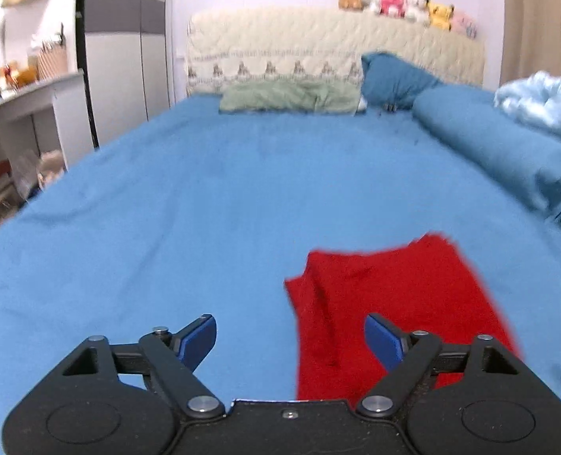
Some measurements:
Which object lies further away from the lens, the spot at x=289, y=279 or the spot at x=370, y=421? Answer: the spot at x=289, y=279
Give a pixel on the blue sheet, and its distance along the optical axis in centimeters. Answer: x=199, y=223, 43.7 centimeters
